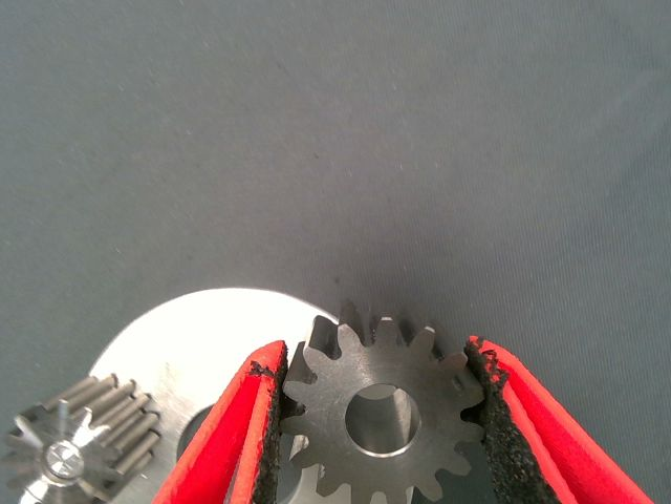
> Calculate the distance from the surface at (x=65, y=173) to the smaller gear at (x=383, y=413). [m] Number only.
0.153
> Give the depth of the smaller gear at (x=383, y=413) relative to the camera. [m] Number only.
0.086
> How far is the surface at (x=223, y=303) from me, looking through this camera, in m? Number only.
0.156
> How far from the camera would you say the surface at (x=123, y=134) is, in m? Number only.
0.158
> Let me know the depth of the surface at (x=136, y=221). [m] Number only.
0.160
> Work out how far the surface at (x=312, y=122) is from the surface at (x=504, y=195). [m] Number only.
0.081
